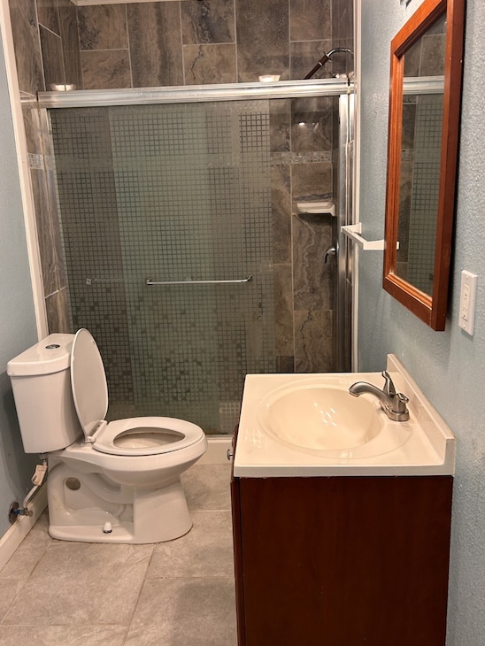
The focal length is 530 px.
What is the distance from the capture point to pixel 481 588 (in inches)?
39.6

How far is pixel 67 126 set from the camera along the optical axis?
2642 millimetres

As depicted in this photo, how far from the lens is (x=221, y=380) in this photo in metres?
2.95

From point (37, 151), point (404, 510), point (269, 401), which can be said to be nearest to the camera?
point (404, 510)

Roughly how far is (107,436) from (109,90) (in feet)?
5.33

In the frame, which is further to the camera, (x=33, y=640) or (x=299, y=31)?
(x=299, y=31)

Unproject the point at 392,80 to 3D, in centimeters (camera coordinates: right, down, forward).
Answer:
(43, -70, 151)

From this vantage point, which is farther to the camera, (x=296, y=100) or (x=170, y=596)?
(x=296, y=100)

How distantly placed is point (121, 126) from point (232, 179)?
0.60 m

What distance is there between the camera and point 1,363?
2.21 meters

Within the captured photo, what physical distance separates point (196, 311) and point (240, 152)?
2.80 ft

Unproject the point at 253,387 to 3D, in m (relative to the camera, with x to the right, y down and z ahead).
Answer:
(0.04, 0.20, 1.69)

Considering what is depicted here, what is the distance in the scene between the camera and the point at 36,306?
2520mm

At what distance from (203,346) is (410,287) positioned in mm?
1651

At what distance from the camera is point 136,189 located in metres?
2.70

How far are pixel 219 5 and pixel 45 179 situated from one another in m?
1.39

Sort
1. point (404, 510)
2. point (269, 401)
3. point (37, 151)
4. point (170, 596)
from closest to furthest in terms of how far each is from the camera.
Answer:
point (404, 510)
point (269, 401)
point (170, 596)
point (37, 151)

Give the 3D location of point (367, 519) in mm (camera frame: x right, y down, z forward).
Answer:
(283, 442, 1210)

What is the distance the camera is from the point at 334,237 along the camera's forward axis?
9.22 ft

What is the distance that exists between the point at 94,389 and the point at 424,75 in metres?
1.81

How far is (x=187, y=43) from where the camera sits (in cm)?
297

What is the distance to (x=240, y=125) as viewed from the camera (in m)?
2.64

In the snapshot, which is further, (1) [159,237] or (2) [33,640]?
(1) [159,237]
